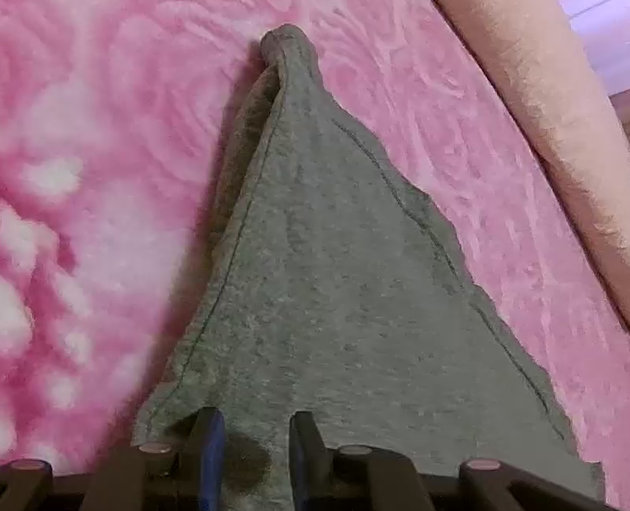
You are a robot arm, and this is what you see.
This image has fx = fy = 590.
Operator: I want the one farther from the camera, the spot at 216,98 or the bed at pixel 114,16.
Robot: the spot at 216,98
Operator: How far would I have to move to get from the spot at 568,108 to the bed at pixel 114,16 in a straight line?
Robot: 0.698 meters
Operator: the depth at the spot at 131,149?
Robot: 0.181 meters
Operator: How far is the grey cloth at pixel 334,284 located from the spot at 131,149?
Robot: 0.088 meters
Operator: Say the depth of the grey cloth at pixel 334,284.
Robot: 0.218 meters
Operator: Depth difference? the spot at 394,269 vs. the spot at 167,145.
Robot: 0.064 meters
